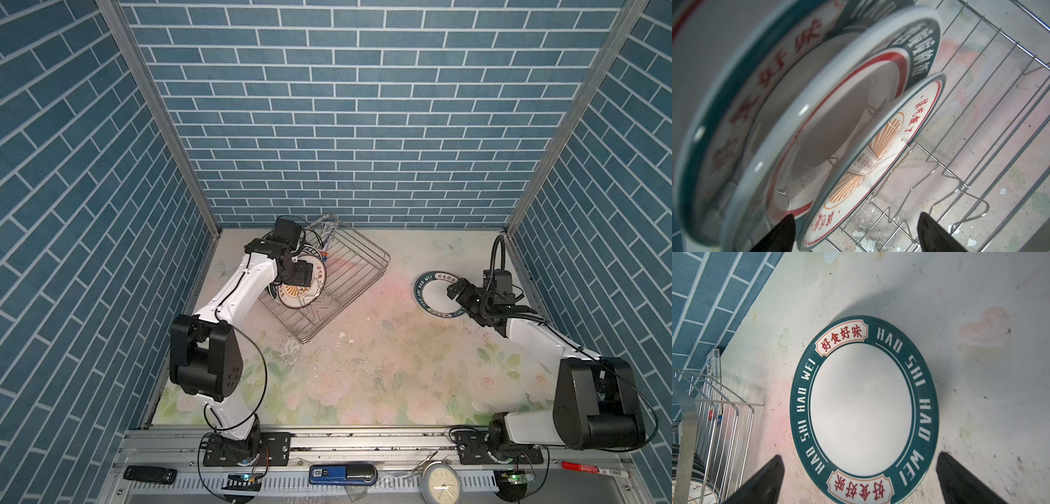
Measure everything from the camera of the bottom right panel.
Q1. How far do the fingertips need to slide left or right to match up with the teal-rimmed plate located at (863, 410) (inches)?
A1. right 0.3

Q2. The teal-rimmed plate located at (863, 410) — how far ahead of the fingertips along the approach axis (inches)? Leave out the unit.
A2. 3.1

